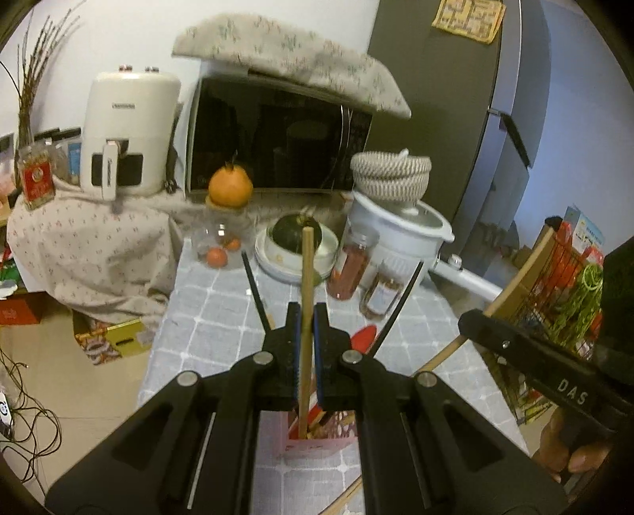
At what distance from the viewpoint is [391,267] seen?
38.5cm

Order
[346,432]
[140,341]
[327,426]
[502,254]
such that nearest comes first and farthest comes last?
[346,432]
[327,426]
[140,341]
[502,254]

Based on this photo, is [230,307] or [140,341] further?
[140,341]

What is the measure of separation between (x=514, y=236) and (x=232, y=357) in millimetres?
2865

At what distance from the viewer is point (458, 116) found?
0.52 m

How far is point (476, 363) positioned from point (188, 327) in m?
0.54

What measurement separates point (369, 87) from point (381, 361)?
0.59 metres

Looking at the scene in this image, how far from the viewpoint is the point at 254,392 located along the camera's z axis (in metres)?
0.06

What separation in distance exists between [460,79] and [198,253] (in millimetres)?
829

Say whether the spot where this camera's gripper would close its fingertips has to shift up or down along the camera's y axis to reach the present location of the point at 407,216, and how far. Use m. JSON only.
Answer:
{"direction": "up", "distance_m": 0.100}

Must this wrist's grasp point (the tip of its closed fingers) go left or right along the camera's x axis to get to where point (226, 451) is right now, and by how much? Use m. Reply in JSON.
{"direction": "left", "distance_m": 0.017}

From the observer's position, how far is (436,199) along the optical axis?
63.1 cm

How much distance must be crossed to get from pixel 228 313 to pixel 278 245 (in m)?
0.16

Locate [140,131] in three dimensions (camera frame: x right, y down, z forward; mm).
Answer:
(-341, -241, 370)

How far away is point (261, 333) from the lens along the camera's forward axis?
14.01 inches

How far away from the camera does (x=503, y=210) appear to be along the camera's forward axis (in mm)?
720

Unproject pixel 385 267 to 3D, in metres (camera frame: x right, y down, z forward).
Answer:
(0.131, 0.030, 0.390)

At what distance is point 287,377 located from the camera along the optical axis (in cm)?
6.3

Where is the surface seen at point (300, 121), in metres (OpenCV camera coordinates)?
(-0.014, -0.282, 0.484)

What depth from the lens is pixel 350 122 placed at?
0.55m

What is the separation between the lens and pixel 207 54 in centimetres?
27.8

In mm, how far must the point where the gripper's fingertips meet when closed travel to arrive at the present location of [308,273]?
22

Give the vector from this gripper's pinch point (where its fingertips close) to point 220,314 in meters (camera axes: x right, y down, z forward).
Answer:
(-0.138, 0.069, 0.233)

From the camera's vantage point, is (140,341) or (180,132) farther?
(140,341)

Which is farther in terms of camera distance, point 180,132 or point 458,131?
point 458,131

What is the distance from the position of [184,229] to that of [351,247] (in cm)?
36.6

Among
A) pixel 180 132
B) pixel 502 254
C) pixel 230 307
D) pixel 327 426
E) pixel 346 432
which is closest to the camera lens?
pixel 346 432
